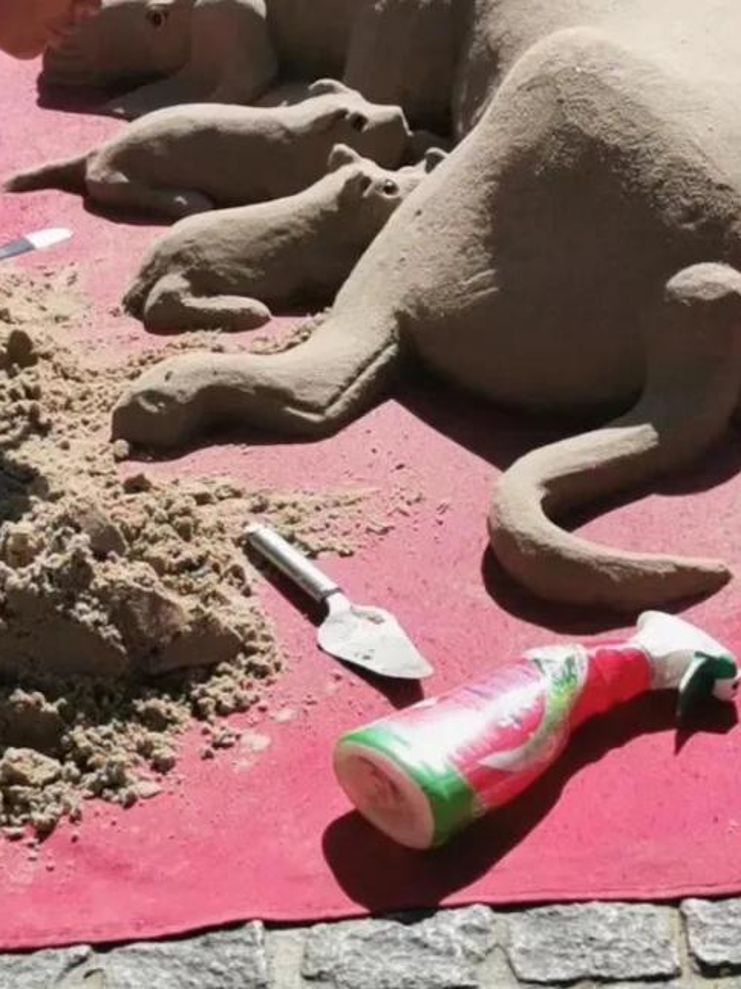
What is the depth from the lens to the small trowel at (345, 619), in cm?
298.0
